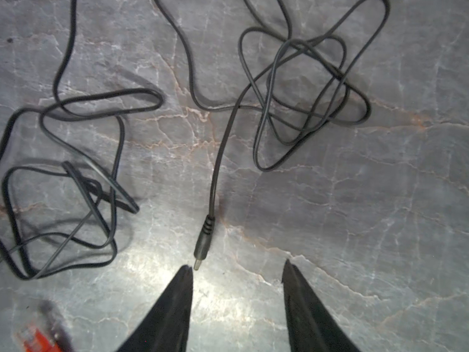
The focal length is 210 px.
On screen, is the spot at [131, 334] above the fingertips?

no

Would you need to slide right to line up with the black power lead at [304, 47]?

yes

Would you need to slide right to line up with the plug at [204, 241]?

no

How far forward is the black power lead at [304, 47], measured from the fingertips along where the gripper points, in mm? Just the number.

71

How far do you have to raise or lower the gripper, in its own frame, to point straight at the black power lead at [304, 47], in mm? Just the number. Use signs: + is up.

85

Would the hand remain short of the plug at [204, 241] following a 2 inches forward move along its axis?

no

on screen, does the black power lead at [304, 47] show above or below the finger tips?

above

